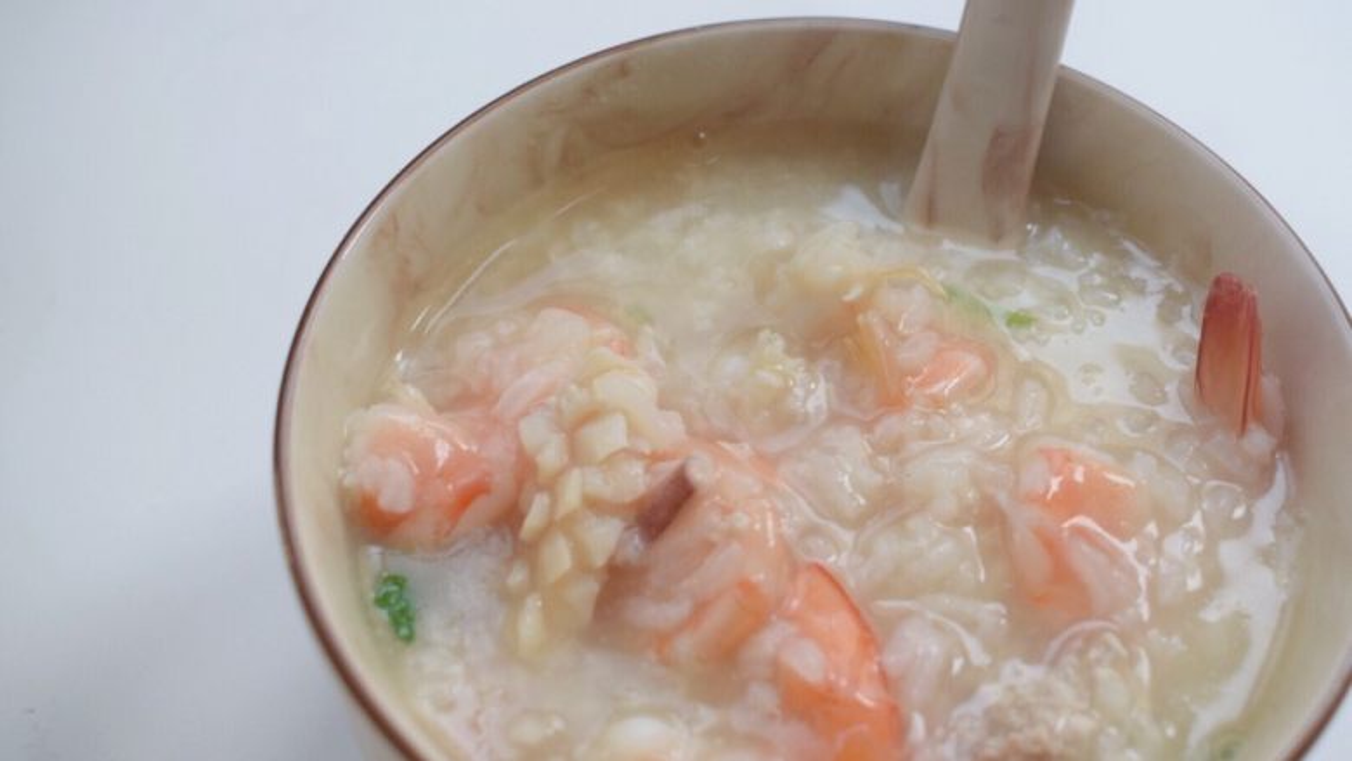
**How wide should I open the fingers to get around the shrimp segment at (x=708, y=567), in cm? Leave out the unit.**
1.7

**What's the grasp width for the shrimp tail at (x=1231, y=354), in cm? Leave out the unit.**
0.8

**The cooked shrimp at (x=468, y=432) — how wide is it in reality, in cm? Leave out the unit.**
1.8

